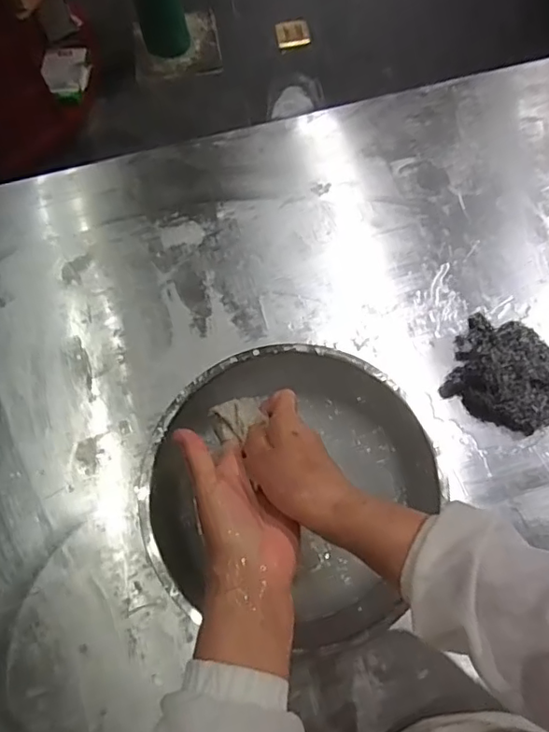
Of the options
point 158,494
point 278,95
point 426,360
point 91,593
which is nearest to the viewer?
point 158,494

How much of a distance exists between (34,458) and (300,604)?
35.4 centimetres

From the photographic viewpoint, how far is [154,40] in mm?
2003

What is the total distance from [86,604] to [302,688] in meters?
0.241

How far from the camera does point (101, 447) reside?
670 millimetres

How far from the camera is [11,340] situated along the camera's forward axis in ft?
2.378

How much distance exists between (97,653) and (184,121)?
184.5 centimetres

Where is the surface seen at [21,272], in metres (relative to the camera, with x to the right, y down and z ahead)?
(-0.347, -0.128, 0.760)

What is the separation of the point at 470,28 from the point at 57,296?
6.245 ft

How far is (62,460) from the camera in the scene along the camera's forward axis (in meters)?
0.659

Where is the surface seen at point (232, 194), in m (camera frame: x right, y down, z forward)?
(-0.059, -0.244, 0.791)

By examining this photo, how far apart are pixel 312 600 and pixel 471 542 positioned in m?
0.265

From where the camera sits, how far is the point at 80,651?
57.1 centimetres

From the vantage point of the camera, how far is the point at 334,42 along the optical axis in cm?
198.5

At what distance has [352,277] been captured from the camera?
743 millimetres

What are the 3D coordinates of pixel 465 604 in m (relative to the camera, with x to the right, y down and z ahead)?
(0.113, 0.141, 0.328)

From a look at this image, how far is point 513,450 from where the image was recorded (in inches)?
25.35

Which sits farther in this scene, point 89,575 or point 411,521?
point 89,575

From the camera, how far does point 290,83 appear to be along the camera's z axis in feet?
6.503

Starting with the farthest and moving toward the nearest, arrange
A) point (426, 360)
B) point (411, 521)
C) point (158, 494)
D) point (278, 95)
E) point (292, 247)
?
point (278, 95), point (292, 247), point (426, 360), point (158, 494), point (411, 521)

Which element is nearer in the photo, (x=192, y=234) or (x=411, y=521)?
(x=411, y=521)

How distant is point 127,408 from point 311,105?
1574 millimetres

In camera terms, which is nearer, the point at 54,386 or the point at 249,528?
the point at 249,528
